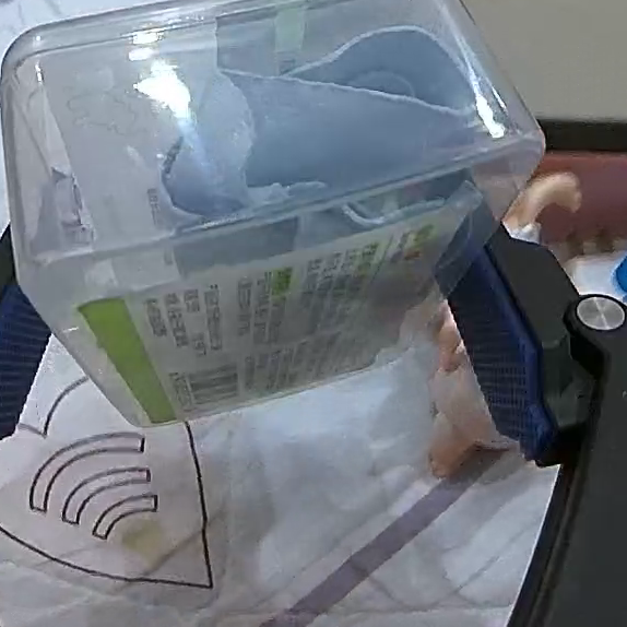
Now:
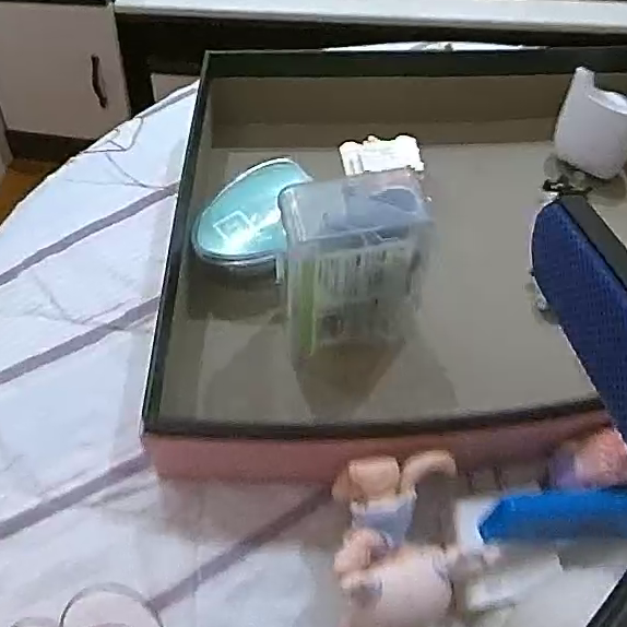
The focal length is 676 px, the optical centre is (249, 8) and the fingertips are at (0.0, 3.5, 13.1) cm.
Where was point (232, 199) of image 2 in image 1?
out of view
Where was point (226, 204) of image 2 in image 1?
out of view
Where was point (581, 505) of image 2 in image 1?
out of view
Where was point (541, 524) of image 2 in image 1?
out of view
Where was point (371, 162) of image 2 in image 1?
out of view
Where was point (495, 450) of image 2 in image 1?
[610, 202]
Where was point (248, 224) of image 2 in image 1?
out of view
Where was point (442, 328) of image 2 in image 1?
[520, 68]
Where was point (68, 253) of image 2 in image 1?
out of view
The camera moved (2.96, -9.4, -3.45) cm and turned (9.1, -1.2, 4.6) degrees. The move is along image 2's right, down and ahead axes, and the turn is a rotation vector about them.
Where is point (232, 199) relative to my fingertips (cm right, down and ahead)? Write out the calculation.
Same point in image 1: out of view, so can't triangulate
Estimated depth: about 32.6 cm
Right of the camera: about -0.9 cm
Down from the camera: about 9.5 cm
From the fingertips = (right, down, depth) - fingertips = (-0.9, 9.5, 32.6) - (0.0, 3.5, 13.1) = (-0.9, 6.0, 19.5) cm
Between the fingers? no
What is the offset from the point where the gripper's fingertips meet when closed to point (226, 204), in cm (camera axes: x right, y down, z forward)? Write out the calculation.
Same point in image 1: out of view, so can't triangulate
Estimated depth: about 32.4 cm
Right of the camera: about -1.1 cm
Down from the camera: about 9.7 cm
From the fingertips = (right, down, depth) - fingertips = (-1.1, 9.7, 32.4) - (0.0, 3.5, 13.1) = (-1.1, 6.2, 19.3) cm
Between the fingers? no
